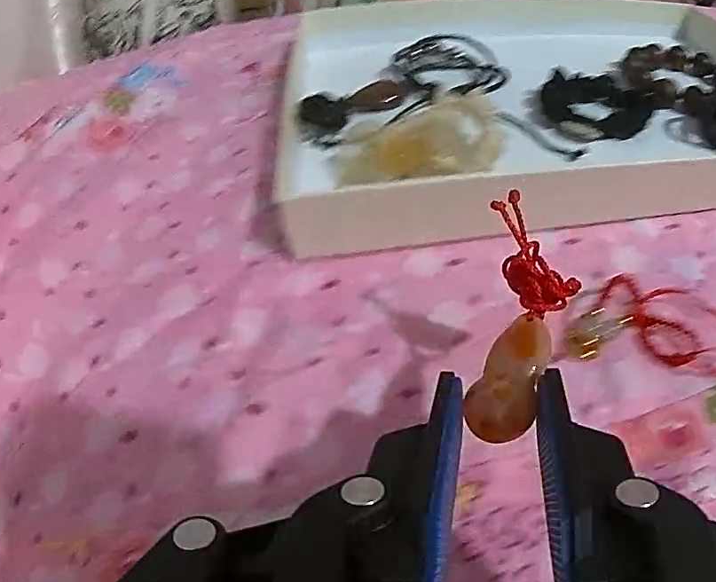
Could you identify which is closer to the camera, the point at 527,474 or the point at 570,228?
the point at 527,474

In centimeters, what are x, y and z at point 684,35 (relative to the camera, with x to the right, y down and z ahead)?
(26.9, -22.1, 37.3)

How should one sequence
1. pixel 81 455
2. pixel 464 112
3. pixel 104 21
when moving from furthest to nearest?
pixel 104 21
pixel 464 112
pixel 81 455

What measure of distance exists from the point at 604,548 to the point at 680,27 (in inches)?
18.58

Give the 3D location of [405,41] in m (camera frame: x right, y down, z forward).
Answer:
(0.029, -0.189, 0.390)

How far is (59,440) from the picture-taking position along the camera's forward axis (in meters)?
0.181

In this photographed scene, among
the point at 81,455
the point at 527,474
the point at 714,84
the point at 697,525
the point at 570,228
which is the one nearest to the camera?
the point at 697,525

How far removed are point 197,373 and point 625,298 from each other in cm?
16.6

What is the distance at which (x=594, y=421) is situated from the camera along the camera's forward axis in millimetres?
162

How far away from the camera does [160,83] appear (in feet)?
1.219

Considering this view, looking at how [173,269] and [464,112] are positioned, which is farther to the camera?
[464,112]

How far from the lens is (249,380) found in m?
0.193

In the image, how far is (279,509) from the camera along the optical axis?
0.157 metres

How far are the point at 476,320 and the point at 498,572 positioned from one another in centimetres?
9.5

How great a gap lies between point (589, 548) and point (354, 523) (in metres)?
0.032

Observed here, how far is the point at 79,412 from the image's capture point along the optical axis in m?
0.190

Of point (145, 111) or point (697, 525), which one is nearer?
point (697, 525)

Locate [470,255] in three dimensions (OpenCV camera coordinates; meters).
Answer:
(0.047, -0.015, 0.225)

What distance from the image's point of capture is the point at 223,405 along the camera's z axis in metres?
0.187

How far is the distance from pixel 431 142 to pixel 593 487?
19.4cm

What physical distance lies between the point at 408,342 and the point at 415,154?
9.1 centimetres

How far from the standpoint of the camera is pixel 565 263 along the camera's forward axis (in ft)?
0.705

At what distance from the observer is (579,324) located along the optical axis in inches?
7.38
